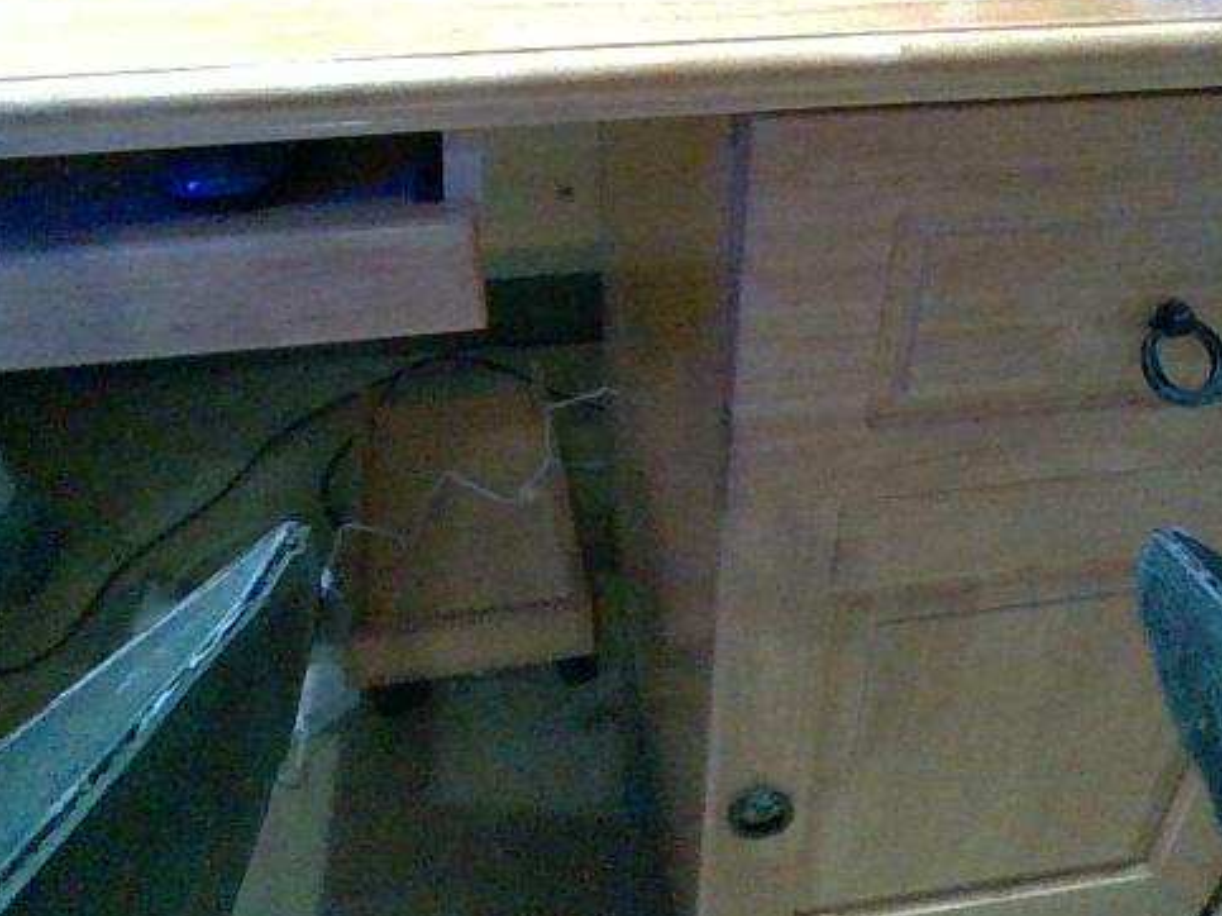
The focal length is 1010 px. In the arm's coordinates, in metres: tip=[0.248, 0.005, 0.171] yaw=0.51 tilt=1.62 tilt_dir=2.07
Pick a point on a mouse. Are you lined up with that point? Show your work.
Mouse: pixel (218, 178)
Going straight down, the gripper lands at: (713, 736)
Error right in the image ≈ -0.159 m
Error up in the image ≈ 0.269 m
Image right, in the arm's axes = (cos(yaw), sin(yaw)) = (cos(0.51), sin(0.51)) = (0.873, 0.488)
Image up, in the arm's axes = (-sin(yaw), cos(yaw)) = (-0.488, 0.873)
Move = error right × image right + error up × image up = -0.159 × (0.873, 0.488) + 0.269 × (-0.488, 0.873) = (-0.270, 0.157) m
New position = tip + move = (0.248, 0.005) + (-0.270, 0.157) = (-0.022, 0.162) m
Length of the move = √((-0.270)² + 0.157²) = 0.312 m
Lined up (within 0.02 m)? 0.312 ≥ 0.02, so no
